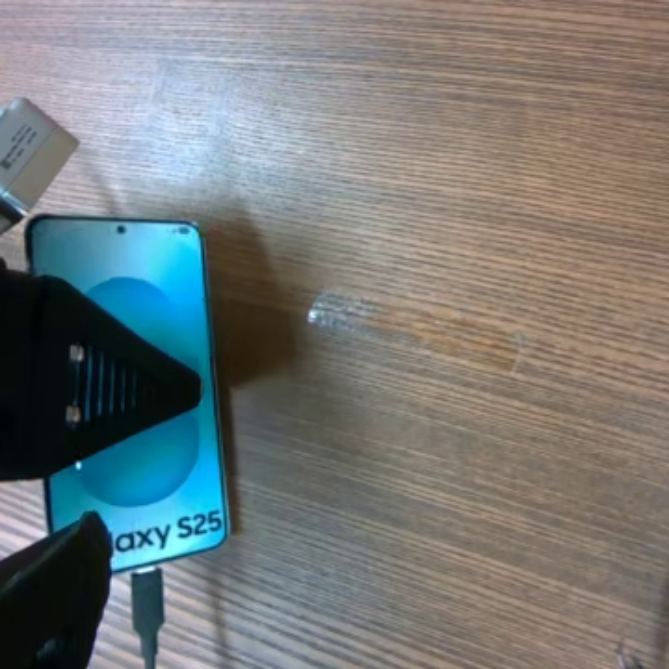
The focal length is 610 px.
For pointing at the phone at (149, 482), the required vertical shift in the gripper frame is down.
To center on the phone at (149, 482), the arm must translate left.
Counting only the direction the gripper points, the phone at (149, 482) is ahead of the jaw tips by 12.5 centimeters.
